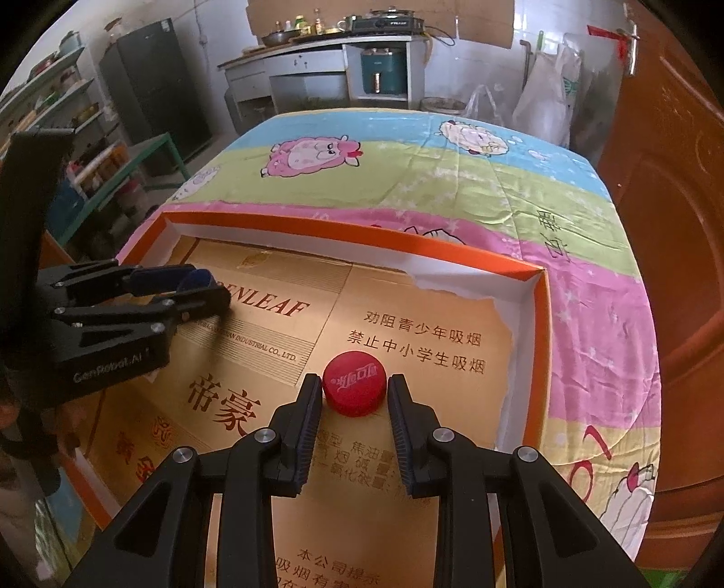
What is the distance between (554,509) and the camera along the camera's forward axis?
0.140 ft

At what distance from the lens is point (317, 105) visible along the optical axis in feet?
4.742

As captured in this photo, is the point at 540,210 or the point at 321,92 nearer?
the point at 540,210

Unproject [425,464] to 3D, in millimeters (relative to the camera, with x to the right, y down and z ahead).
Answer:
(19, 42, 67)

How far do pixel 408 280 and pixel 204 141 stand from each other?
9.285 feet

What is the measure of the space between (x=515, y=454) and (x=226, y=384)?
13.8 centimetres

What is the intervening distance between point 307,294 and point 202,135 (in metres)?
2.787

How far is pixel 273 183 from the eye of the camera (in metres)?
0.253

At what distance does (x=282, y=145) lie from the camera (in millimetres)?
309

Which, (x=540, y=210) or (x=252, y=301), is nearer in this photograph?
(x=252, y=301)

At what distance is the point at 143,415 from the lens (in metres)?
0.130

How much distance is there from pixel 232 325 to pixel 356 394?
0.298 ft

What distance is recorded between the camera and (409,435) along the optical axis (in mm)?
77

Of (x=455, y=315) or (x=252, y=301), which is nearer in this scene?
(x=455, y=315)

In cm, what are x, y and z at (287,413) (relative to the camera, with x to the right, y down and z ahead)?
(-2.3, 3.5, 8.7)

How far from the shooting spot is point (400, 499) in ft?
0.339

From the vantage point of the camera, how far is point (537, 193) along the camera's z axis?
212 mm

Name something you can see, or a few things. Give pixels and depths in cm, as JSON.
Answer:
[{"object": "orange box", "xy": [540, 343], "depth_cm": 11.0}, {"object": "red cap", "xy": [354, 382], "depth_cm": 12.1}]
